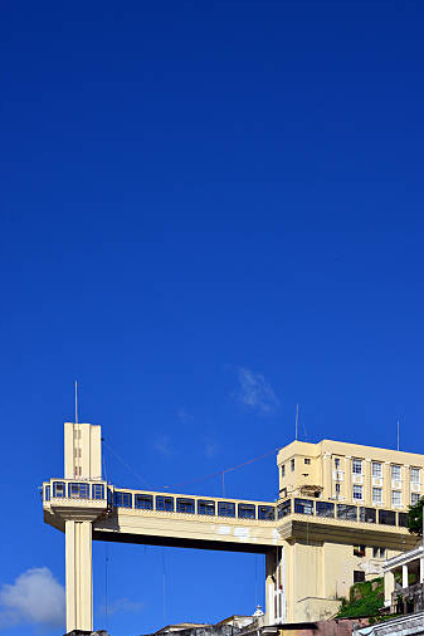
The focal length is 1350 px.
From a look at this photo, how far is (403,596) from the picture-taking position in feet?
249

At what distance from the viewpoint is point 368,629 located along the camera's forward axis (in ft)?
222

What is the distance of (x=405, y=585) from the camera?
7803cm

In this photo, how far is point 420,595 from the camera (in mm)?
72515

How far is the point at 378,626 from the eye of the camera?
66.8 meters

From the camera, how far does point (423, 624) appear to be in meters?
63.0
